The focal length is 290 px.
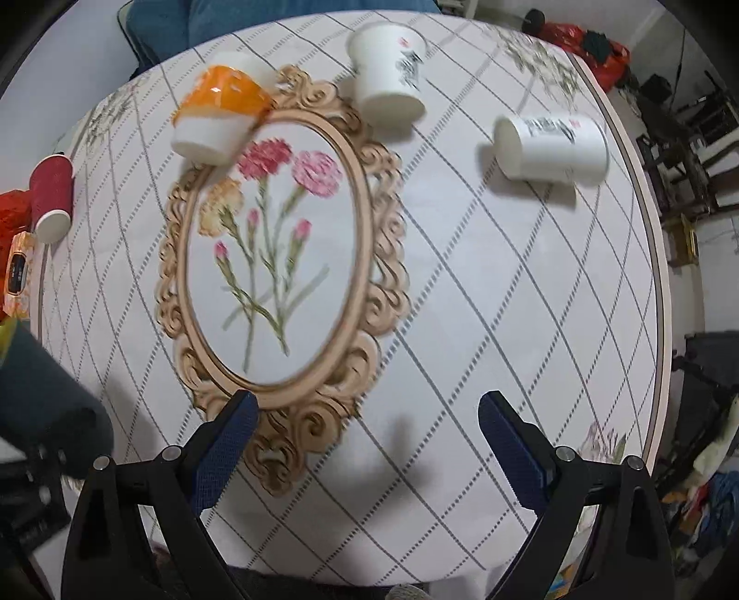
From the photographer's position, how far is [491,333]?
0.20m

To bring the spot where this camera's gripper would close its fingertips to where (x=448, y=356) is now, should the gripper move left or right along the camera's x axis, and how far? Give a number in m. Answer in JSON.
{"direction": "right", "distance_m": 0.056}

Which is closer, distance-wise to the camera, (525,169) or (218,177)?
(525,169)

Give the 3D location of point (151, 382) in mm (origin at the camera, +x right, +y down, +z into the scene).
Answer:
(-193, 62, 196)

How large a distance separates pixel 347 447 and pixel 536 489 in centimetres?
15.5

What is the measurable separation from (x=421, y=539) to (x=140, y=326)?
0.31m

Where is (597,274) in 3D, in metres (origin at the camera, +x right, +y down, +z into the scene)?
(0.210, -0.036, 0.196)

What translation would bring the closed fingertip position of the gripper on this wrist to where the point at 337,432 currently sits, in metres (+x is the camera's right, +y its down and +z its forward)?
(-0.023, 0.049, 0.063)

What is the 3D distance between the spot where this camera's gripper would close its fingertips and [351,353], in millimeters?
68

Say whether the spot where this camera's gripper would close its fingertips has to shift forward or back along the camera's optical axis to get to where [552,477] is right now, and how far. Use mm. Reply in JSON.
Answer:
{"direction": "back", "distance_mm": 73}

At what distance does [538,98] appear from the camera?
0.677 ft

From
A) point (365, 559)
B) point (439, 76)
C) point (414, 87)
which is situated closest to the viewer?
point (414, 87)

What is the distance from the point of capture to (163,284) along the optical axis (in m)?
0.20

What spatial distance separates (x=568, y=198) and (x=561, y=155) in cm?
6.5

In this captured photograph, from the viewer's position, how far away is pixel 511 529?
0.18 meters

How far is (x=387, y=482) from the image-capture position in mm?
190

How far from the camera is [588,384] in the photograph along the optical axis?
19.1 centimetres

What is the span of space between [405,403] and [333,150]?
0.20 meters

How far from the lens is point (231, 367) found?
19.6 centimetres

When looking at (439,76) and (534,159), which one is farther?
(439,76)

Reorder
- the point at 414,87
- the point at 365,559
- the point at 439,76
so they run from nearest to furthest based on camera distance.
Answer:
1. the point at 414,87
2. the point at 365,559
3. the point at 439,76

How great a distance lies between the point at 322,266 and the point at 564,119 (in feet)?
0.74

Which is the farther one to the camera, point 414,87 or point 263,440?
point 263,440

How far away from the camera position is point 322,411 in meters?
0.19

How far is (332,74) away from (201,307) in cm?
25.3

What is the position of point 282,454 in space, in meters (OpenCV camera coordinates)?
(-0.064, 0.107, 0.191)

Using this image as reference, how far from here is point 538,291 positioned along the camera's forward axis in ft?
0.64
